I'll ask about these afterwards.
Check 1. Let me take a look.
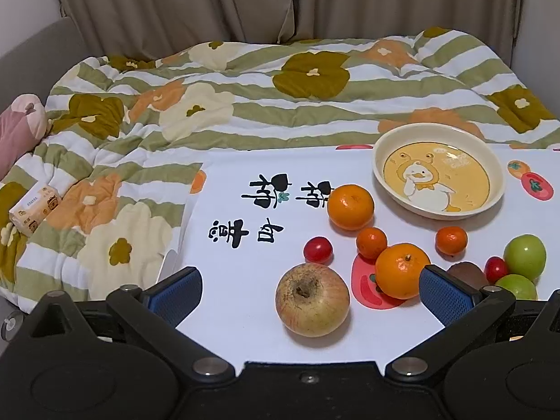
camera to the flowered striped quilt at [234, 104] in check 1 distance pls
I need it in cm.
99.0 centimetres
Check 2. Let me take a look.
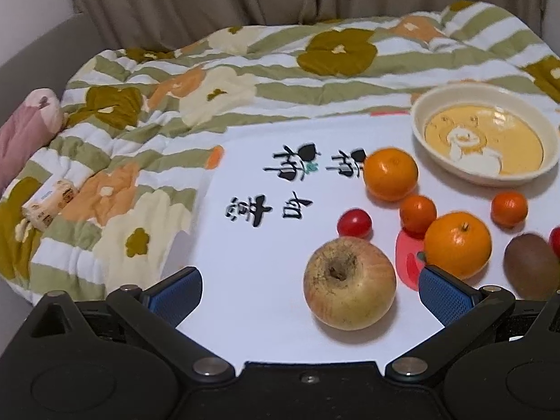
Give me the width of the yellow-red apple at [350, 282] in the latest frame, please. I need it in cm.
7.0 centimetres
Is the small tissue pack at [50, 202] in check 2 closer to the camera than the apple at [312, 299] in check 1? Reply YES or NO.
NO
